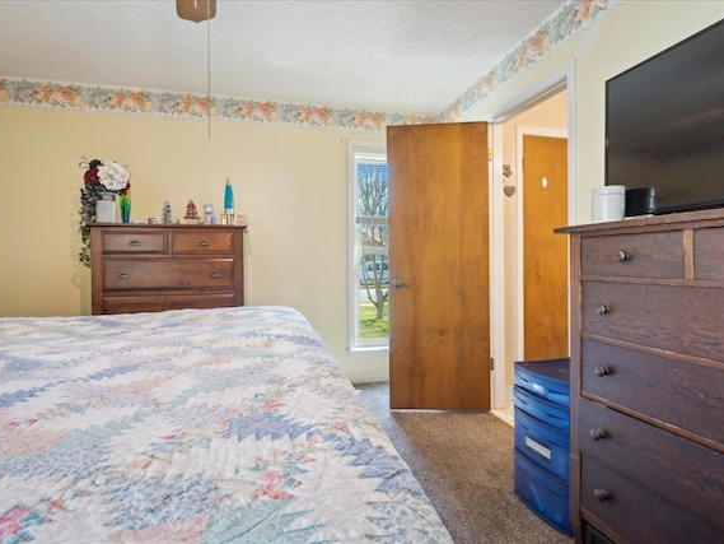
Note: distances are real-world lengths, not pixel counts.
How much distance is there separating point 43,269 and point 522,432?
11.3 ft

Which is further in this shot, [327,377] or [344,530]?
[327,377]

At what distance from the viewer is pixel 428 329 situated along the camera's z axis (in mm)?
2882

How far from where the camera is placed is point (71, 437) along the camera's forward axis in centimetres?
64

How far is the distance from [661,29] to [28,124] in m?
3.96

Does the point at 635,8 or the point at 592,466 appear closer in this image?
the point at 592,466

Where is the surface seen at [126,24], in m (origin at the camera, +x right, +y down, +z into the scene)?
(-1.34, -1.41, 2.24)

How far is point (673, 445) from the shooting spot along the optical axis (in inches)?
42.4

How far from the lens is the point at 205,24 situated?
2250 mm

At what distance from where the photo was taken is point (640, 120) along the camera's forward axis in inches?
60.7

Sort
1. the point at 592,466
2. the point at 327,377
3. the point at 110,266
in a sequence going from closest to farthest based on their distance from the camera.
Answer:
1. the point at 327,377
2. the point at 592,466
3. the point at 110,266

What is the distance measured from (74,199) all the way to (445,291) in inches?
115

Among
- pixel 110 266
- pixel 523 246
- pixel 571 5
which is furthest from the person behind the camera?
pixel 523 246

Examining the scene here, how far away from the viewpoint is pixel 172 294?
2.73m

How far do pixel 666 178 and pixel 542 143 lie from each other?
75.3 inches

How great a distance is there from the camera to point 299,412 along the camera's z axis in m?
0.74

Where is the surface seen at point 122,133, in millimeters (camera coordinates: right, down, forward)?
(-1883, -1092, 3090)

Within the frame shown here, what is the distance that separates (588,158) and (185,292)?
258 cm

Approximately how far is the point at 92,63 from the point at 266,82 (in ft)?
3.81

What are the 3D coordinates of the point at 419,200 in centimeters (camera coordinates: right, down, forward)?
(41, -51, 288)

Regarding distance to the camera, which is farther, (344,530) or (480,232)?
(480,232)

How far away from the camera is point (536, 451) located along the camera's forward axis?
173cm

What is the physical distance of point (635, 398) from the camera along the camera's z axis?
3.91 ft
